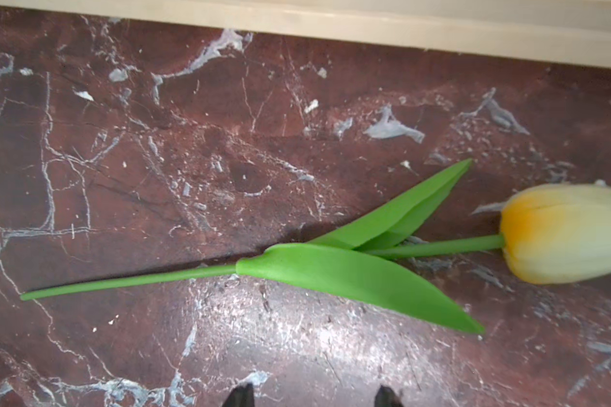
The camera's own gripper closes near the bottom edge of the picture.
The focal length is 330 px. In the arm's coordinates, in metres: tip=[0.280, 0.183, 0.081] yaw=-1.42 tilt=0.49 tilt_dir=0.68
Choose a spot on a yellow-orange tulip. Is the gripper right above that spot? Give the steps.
Yellow-orange tulip: pixel (330, 269)
Spot straight below the gripper: (347, 319)
Offset right in the image: about -0.005 m
Offset up in the image: about 0.027 m
Image right, in the arm's axes = (cos(yaw), sin(yaw)) = (cos(-1.42), sin(-1.42)) = (0.150, -0.989)
Image up, in the arm's axes = (-sin(yaw), cos(yaw)) = (0.989, 0.150)
Move = offset right * image right + offset up * image up = -0.005 * (0.150, -0.989) + 0.027 * (0.989, 0.150) = (0.026, 0.009) m
New position = tip + move = (0.280, 0.183) + (0.026, 0.009) = (0.306, 0.192) m
Length of the move = sqrt(0.026^2 + 0.009^2) = 0.028 m
Lined up (within 0.02 m)? 0.028 >= 0.02, so no
